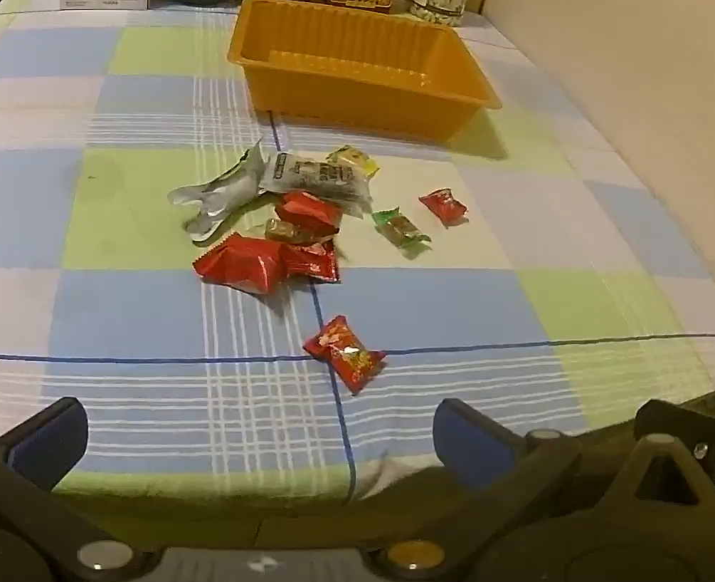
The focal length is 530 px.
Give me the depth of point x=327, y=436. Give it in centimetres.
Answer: It's about 29.5cm away.
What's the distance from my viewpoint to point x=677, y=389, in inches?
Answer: Roughly 15.1in from the viewpoint.
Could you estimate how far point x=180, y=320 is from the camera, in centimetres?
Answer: Close to 32.1cm.
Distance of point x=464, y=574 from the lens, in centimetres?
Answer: About 6.1cm.
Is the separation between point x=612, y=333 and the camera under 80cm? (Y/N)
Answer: Y
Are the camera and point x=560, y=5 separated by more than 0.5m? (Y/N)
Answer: Y
